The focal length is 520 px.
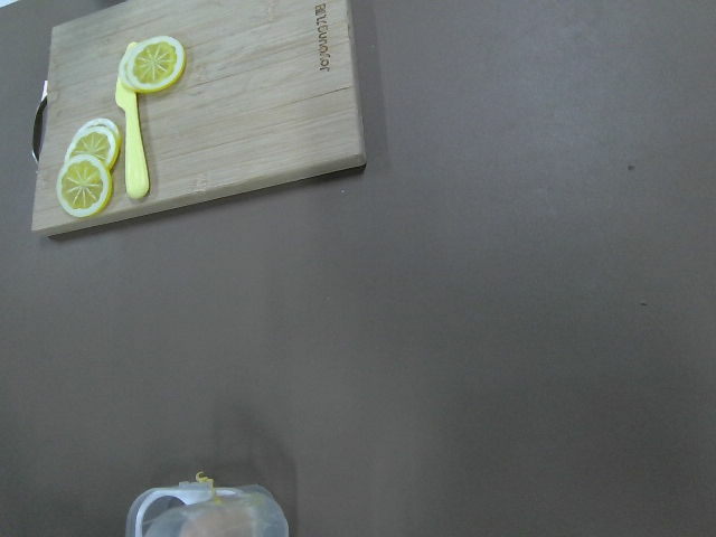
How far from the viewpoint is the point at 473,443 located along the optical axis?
0.343 meters

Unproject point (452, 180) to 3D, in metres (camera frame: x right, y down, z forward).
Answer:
(0.071, -0.066, 0.394)

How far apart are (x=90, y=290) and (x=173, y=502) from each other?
0.703 feet

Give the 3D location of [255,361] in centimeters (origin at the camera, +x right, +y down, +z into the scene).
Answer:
(-8.1, 7.4, 40.5)

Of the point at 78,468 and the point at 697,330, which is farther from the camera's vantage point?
the point at 78,468

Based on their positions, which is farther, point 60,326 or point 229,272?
point 60,326

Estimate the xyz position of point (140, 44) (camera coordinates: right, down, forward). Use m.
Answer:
(-0.209, -0.213, 0.493)

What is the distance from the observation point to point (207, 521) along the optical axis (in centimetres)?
32.6

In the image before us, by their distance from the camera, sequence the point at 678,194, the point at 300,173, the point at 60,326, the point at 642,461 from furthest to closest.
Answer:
the point at 60,326 → the point at 300,173 → the point at 678,194 → the point at 642,461

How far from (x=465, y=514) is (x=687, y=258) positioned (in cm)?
21.8

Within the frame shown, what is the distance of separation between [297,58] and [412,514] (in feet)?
1.213

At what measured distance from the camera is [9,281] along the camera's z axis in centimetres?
50.4

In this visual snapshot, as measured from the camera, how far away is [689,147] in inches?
13.77

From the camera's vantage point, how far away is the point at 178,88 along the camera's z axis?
0.478m

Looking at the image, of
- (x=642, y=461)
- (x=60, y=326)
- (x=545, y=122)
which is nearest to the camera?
(x=642, y=461)

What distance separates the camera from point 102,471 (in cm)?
42.0

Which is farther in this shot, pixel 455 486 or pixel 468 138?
pixel 468 138

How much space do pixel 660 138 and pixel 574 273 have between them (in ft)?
0.370

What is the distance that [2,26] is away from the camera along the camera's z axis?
61.5cm

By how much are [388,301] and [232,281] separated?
0.444ft

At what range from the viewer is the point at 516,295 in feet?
1.178

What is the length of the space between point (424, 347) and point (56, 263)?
0.362m

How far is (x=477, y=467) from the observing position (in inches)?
13.34
